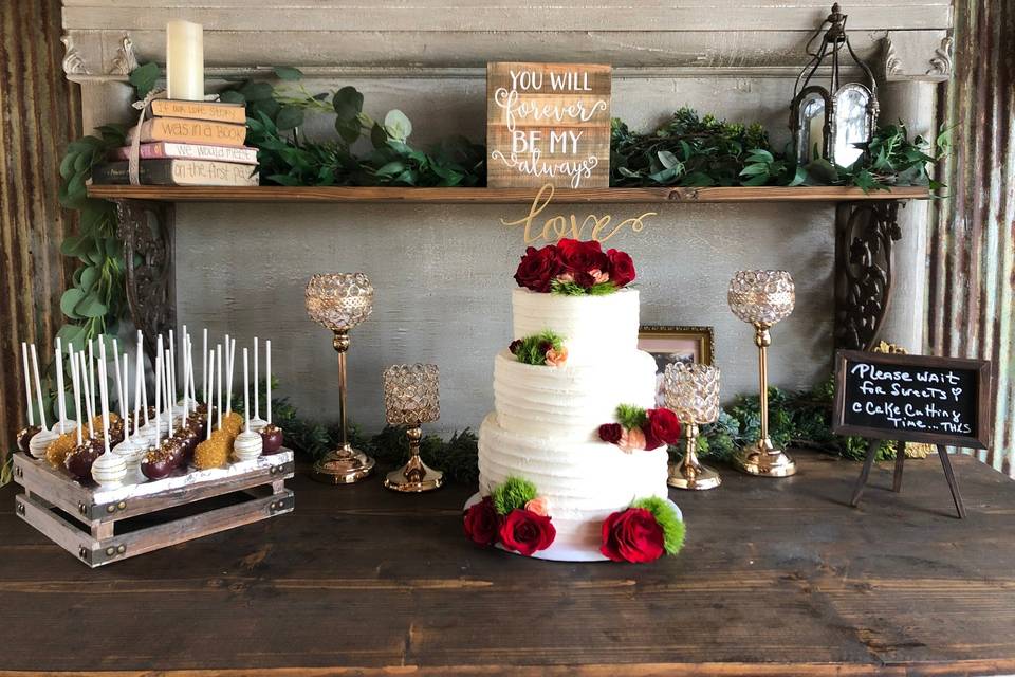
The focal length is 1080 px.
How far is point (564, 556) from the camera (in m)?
1.24
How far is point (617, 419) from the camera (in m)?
1.26
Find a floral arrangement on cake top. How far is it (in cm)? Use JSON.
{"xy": [574, 269], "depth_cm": 128.5}
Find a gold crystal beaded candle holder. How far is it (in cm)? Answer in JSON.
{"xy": [342, 317], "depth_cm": 150.5}
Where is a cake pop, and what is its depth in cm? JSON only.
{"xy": [107, 459], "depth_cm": 123.6}
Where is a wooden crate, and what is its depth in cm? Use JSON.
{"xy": [149, 507], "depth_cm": 126.6}
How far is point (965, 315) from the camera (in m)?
1.70
